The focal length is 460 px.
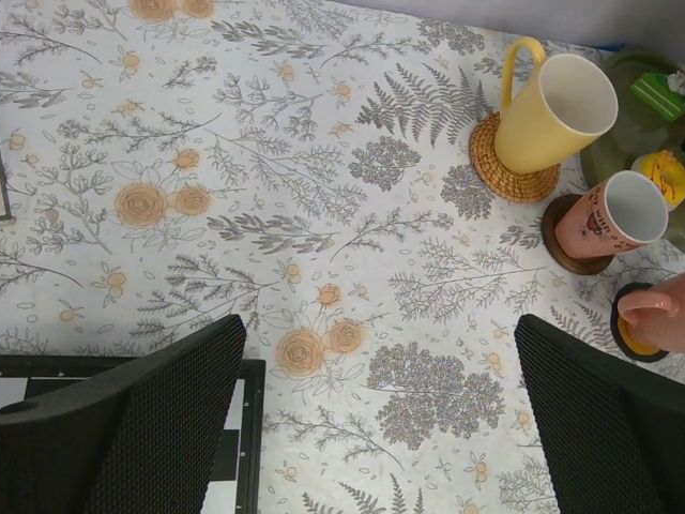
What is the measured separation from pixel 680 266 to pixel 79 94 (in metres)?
0.631

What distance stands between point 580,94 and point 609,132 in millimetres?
134

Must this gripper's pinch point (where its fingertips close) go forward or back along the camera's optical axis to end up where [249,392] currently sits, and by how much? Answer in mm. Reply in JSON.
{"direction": "forward", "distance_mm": 209}

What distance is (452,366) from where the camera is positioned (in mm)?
410

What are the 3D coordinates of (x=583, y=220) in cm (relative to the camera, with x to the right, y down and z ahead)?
(22.1, -3.4, 40.0)

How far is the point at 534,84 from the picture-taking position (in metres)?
0.379

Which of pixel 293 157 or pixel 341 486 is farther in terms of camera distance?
pixel 293 157

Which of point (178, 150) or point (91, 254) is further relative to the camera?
point (178, 150)

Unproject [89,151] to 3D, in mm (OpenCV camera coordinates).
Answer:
(-211, -89, 408)

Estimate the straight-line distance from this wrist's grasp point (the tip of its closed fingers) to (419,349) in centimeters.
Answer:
27.3

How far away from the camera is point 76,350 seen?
1.199 ft

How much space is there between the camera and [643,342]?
1.405 ft

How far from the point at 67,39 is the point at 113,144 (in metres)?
0.109

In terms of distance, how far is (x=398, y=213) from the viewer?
0.441m

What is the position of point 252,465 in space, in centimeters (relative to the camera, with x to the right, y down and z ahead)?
(-6.6, 15.3, 34.4)

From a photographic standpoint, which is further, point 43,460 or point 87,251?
point 87,251

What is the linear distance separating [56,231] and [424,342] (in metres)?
0.316

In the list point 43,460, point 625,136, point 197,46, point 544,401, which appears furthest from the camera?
point 625,136

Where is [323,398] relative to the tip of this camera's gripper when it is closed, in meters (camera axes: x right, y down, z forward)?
(-0.028, 0.097, 0.236)

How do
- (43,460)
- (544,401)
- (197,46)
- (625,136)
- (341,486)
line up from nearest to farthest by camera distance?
(43,460), (544,401), (341,486), (197,46), (625,136)

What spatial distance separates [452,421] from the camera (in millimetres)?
396

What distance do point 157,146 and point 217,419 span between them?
34.8 centimetres

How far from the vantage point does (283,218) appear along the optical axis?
420 mm

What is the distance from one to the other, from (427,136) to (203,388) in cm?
40.5

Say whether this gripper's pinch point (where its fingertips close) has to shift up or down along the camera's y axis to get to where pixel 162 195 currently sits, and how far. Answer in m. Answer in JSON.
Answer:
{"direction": "up", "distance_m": 0.073}

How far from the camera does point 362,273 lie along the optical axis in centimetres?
41.9

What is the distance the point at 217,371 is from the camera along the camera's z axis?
0.416ft
